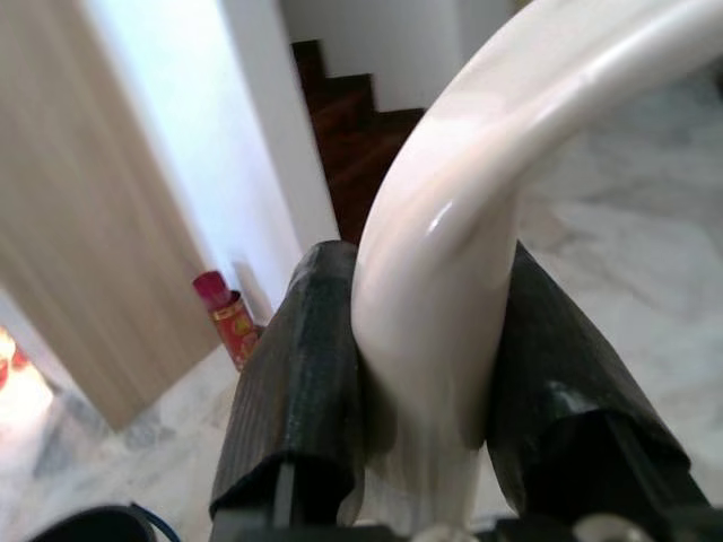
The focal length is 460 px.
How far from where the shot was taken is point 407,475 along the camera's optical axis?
7.1 centimetres

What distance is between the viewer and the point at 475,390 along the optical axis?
63 millimetres

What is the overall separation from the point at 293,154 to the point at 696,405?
0.945 metres

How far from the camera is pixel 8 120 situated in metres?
0.893

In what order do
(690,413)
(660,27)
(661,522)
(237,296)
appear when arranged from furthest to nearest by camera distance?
(237,296) → (690,413) → (661,522) → (660,27)

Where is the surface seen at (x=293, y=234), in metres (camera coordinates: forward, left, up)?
(1.016, 0.158, 0.061)

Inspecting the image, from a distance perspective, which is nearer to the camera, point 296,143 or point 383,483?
point 383,483

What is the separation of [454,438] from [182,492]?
1.086 metres

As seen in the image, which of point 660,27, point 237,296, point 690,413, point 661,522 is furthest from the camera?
point 237,296

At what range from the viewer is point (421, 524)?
0.078m

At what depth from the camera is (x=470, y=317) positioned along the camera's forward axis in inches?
2.20

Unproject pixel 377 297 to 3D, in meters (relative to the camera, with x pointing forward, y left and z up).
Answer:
(0.056, -0.002, -0.004)

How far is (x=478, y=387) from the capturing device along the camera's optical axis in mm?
63

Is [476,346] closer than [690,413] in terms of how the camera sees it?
Yes

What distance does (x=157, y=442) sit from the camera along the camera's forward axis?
1113 millimetres

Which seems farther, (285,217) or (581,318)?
(285,217)

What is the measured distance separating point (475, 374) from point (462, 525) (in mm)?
39

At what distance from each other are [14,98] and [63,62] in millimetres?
131

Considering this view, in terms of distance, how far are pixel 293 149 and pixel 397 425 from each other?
963mm

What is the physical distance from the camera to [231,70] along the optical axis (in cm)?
87.6

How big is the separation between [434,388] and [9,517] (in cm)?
136.7

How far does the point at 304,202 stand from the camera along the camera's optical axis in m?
1.023

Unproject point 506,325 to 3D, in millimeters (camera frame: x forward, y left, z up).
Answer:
(65, -20, -9)
